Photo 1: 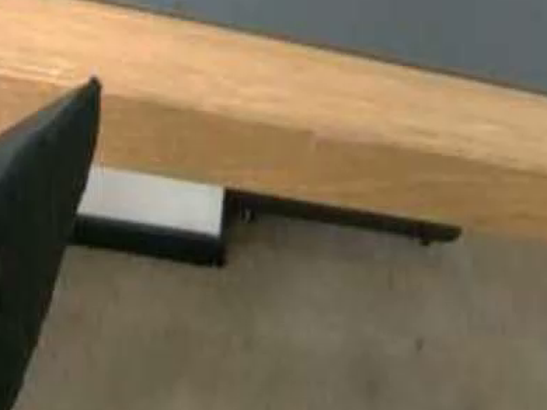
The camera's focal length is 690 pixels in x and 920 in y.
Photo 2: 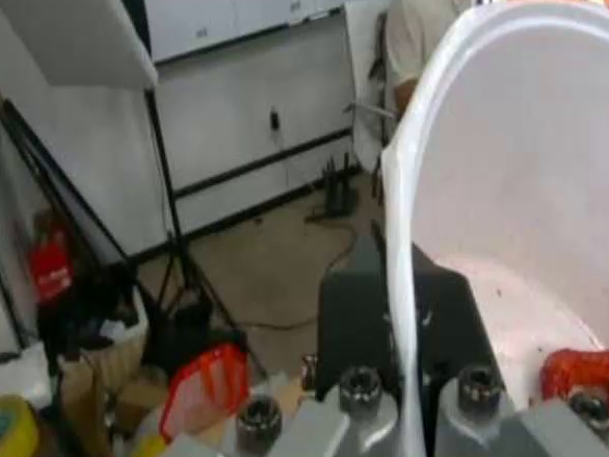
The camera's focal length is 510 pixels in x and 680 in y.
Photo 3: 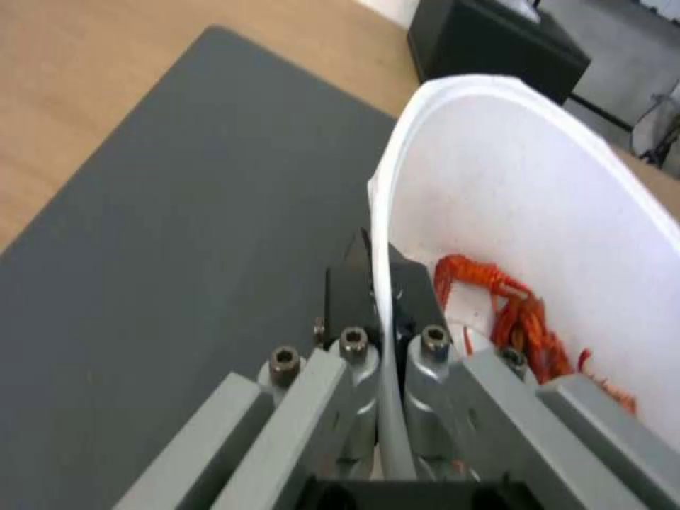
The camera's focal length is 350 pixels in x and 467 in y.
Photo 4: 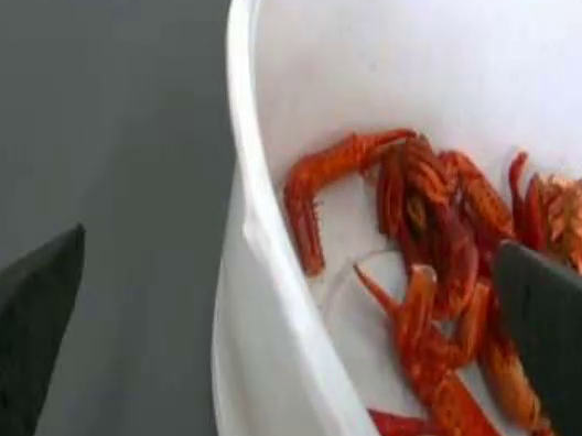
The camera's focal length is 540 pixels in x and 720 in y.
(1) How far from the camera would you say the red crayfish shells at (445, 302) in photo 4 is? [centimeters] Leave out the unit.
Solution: 20.3
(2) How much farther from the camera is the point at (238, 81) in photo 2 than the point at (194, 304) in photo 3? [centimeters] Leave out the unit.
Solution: 273.7
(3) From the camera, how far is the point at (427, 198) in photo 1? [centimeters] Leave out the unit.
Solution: 21.6
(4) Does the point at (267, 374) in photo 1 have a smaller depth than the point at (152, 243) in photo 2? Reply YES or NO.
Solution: YES
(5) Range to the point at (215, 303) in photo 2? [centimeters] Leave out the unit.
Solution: 251.0
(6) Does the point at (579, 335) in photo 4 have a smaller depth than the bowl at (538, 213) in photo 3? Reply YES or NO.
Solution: YES
